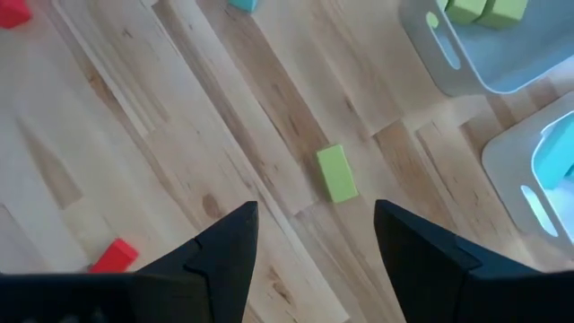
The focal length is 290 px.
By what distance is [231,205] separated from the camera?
1.097 feet

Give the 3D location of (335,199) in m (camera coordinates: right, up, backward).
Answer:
(0.048, -0.041, -0.321)

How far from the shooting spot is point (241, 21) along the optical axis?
1.047ft

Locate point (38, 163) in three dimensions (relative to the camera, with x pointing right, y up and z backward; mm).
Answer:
(-288, -1, -326)

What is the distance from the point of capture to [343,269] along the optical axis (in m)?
0.343

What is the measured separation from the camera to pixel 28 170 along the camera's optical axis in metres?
0.326

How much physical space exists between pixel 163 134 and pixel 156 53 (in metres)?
0.089

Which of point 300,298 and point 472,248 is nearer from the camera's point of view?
point 472,248

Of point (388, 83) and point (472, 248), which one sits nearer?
point (472, 248)

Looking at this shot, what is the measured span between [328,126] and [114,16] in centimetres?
26.5

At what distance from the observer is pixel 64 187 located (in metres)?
0.328

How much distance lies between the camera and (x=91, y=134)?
0.324 metres

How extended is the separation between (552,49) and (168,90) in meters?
0.427

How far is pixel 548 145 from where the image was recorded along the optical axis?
1.069 ft

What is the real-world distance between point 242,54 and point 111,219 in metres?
0.240

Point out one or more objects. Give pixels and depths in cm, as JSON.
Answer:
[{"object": "yellow-green block", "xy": [336, 173], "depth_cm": 31.9}]

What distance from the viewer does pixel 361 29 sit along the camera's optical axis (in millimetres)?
323

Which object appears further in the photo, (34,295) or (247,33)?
(247,33)
